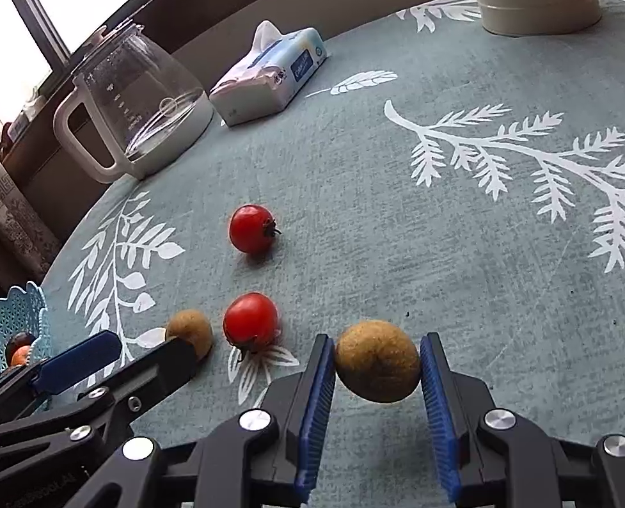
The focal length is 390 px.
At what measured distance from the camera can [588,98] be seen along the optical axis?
181 millimetres

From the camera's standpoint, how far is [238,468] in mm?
65

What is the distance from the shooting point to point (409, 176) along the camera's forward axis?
0.702 feet

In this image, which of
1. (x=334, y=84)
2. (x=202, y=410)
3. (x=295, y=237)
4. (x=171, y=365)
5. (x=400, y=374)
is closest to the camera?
(x=400, y=374)

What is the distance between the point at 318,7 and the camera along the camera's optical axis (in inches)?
21.80

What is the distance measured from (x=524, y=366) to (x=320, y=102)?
0.957ft

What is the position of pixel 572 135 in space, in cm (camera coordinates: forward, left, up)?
(17.0, -13.6, 6.4)

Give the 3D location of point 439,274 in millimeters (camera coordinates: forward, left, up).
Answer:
(161, -53, -9)

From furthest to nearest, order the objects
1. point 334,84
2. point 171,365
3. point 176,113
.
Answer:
point 176,113 → point 334,84 → point 171,365

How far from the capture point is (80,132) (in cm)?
78.4

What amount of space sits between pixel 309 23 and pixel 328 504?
651 millimetres

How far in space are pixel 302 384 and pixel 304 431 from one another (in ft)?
0.057

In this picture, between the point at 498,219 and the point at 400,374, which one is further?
the point at 498,219

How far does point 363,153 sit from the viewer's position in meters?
0.252

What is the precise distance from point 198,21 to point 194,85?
0.213m

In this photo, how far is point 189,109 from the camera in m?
0.476

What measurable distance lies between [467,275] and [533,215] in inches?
1.65

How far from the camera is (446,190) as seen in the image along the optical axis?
0.625 ft

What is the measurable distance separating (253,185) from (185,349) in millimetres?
173

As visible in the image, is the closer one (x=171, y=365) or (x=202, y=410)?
(x=171, y=365)

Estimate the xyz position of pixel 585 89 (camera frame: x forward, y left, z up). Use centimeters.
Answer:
(18.7, -16.7, 10.5)

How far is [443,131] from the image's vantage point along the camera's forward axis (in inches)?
8.79

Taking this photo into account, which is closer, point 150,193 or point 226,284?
point 226,284
